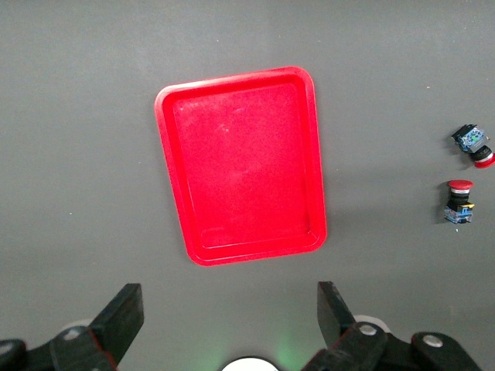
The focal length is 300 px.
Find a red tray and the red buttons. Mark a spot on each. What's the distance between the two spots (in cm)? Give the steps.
Red tray: pixel (244, 165), depth ≈ 54.9 cm
Red buttons: pixel (460, 201), depth ≈ 54.9 cm
Gap in the image plane ≈ 40.5 cm
Depth gap = 54.9 − 54.9 = 0.0 cm
Total distance = √(gap in the image plane² + depth gap²) = √(40.5² + 0.0²) = 40.5 cm
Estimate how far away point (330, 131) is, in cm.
53.6
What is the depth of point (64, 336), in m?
0.104
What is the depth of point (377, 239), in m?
0.595
